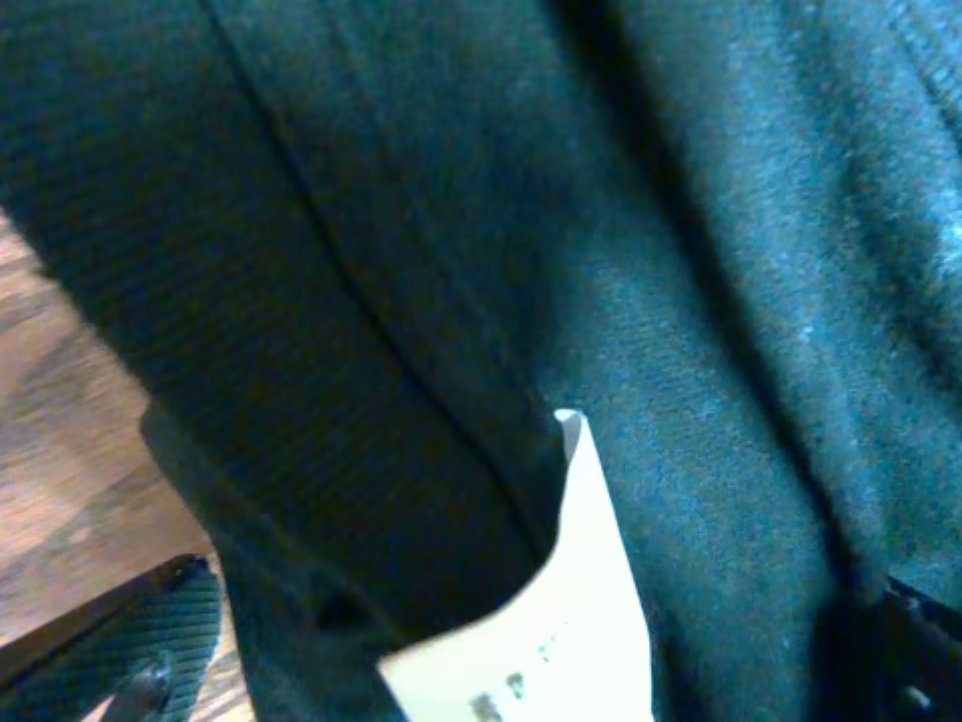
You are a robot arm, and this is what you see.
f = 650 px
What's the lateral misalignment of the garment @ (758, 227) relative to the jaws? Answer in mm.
right: 38
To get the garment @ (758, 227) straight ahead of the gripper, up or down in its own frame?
up
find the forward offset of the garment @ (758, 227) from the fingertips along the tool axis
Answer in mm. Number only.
34
